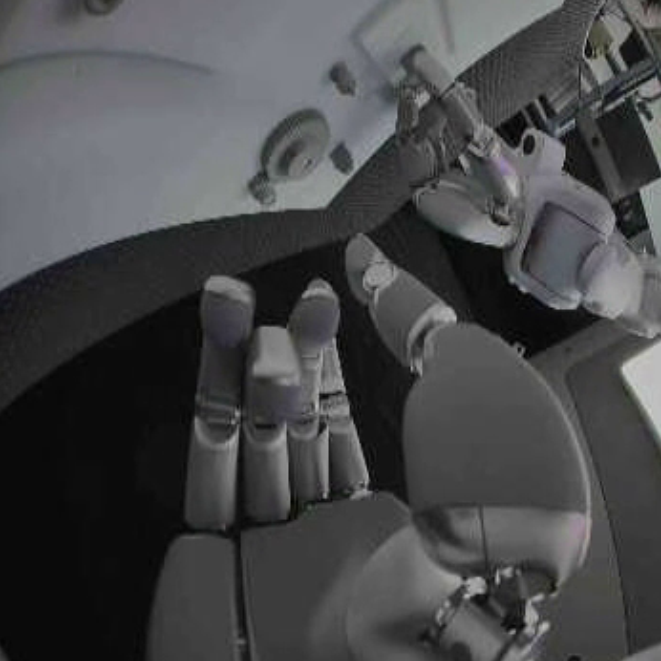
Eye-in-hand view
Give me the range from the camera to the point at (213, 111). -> Around 12.4cm
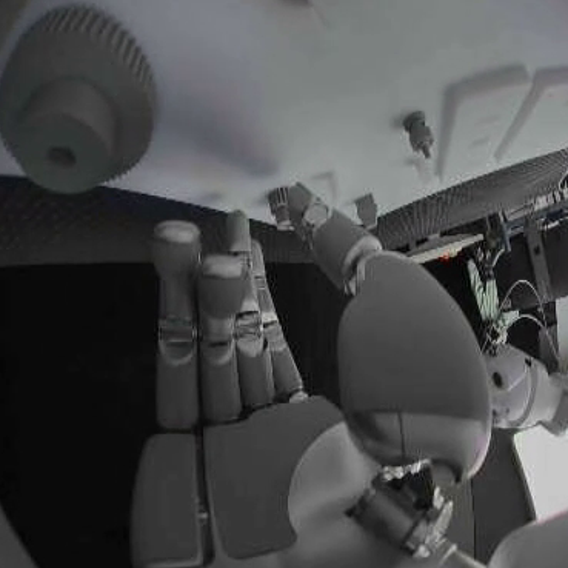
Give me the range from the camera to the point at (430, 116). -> Around 8.5cm
